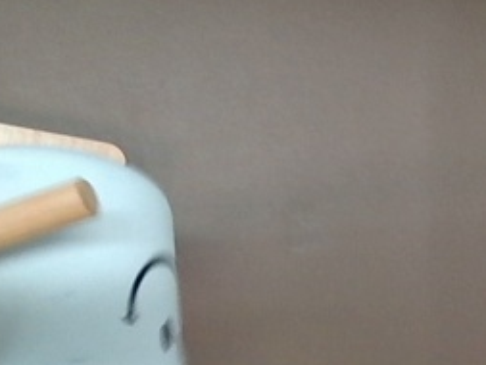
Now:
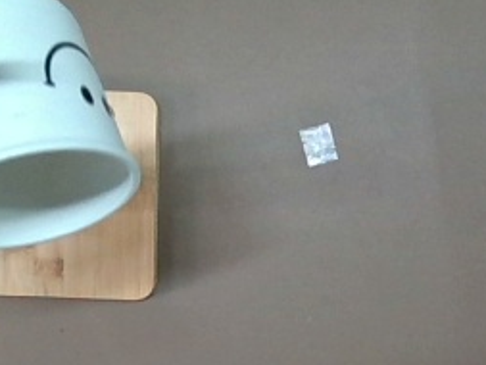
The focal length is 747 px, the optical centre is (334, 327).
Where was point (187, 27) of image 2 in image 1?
[172, 72]
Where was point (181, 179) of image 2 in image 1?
hidden
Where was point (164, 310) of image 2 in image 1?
out of view
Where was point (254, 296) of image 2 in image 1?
out of view
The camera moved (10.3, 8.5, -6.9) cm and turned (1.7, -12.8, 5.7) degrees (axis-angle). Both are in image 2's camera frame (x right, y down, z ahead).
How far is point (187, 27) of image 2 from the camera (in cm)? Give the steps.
Same point in image 1: (172, 72)
Lens distortion: small
Without the rotation = (172, 72) rotated by (-1.7, 12.8, -5.7) degrees = (319, 111)
Shift in x = 319 − 187 = 132 px
Pixels from centre = 319 − 334 = -15 px
Depth = (focal length × move right − pixels from centre × move ahead) / shift = (747 × 10.3 − (-15) × (-6.9)) / 132 = (7694.1 − 103.5) / 132 = 7590.6 / 132 = 57.5 cm
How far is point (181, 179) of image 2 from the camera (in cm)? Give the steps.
Same point in image 1: hidden, so can't triangulate
Estimated depth ≈ 58.7 cm
